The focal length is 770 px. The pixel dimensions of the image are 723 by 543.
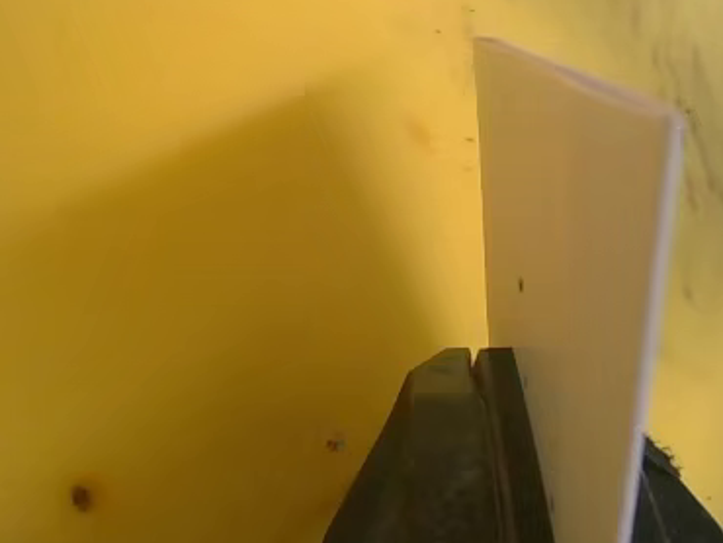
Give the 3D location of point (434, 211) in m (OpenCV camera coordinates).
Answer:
(0.013, -0.011, 0.140)

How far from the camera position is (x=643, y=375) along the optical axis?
0.05 m

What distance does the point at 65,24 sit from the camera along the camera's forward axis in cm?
10.0

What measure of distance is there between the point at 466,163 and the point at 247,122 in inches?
2.03

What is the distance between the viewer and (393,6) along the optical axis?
0.15m

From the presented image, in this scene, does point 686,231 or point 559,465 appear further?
point 686,231

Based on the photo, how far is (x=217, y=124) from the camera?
0.11 metres

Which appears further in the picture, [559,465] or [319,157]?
[319,157]

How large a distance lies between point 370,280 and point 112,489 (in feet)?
0.17

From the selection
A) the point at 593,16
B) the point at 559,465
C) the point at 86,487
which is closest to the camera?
the point at 559,465

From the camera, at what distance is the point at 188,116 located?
0.356 feet

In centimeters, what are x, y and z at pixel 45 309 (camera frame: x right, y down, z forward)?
(-3.5, 0.4, 8.8)

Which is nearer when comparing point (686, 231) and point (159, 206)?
point (159, 206)

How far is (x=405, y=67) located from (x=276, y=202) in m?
0.05

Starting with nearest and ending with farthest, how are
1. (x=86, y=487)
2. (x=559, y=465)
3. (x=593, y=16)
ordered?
(x=559, y=465) → (x=86, y=487) → (x=593, y=16)

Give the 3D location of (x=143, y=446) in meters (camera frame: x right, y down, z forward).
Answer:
(-0.025, 0.020, 0.090)

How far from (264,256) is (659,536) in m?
0.07

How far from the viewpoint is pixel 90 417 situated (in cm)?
8.8

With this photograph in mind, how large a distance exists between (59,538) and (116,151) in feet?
0.15

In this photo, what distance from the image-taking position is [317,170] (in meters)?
0.12

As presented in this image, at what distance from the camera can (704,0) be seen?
298mm

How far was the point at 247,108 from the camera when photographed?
0.12 meters

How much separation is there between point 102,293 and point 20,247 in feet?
0.03
